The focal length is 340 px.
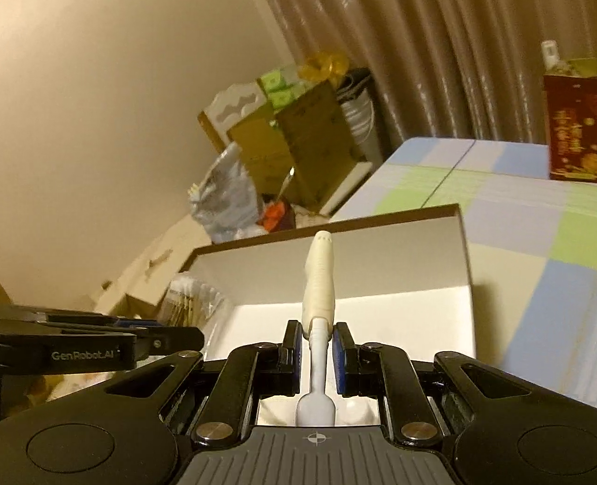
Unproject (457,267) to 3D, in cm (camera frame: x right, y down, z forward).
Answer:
(17.2, 2.7, 35.0)

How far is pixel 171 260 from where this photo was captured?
1400 mm

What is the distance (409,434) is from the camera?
0.176ft

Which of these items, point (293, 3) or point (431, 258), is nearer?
point (431, 258)

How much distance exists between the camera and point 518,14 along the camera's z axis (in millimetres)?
890

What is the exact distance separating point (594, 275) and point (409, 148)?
1.511 feet

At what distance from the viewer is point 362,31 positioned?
1.393 meters

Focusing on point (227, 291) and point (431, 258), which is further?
point (227, 291)

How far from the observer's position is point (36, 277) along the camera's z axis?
1272 mm

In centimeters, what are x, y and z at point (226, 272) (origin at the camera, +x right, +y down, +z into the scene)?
(-9.6, 4.0, 46.2)

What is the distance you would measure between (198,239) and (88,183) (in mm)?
599

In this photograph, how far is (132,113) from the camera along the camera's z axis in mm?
1426

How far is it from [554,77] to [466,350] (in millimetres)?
359

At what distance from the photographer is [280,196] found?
121.0 centimetres

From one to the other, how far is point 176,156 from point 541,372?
1.695 metres

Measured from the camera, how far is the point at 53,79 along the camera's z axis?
1140mm

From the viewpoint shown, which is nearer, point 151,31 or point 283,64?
point 151,31

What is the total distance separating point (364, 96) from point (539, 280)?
1327 mm

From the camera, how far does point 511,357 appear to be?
0.275 metres

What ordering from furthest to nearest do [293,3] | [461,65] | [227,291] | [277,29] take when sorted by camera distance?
[277,29] → [293,3] → [461,65] → [227,291]

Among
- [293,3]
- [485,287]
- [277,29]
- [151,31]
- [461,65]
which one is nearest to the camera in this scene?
[485,287]

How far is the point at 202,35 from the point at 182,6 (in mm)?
203

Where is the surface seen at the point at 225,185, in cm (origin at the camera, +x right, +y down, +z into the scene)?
(-25.1, -19.7, 117.9)
